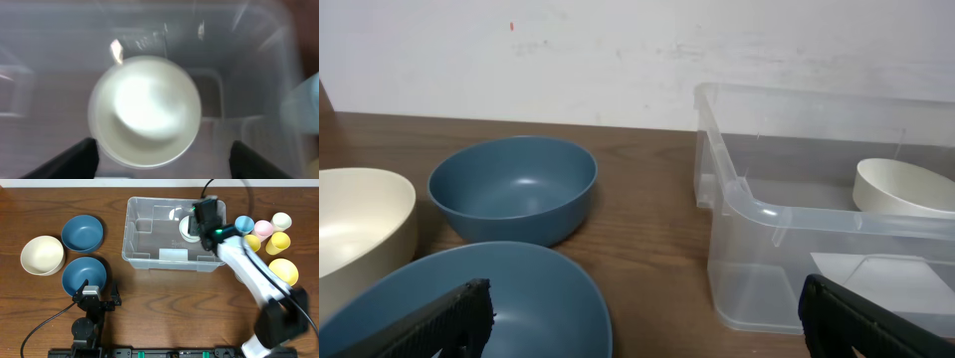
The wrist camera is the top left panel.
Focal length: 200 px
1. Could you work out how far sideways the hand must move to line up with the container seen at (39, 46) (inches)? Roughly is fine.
left 6
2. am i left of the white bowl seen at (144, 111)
no
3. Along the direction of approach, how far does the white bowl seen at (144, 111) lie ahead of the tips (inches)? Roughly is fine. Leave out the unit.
5
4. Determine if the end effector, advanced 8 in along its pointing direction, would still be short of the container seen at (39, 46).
no
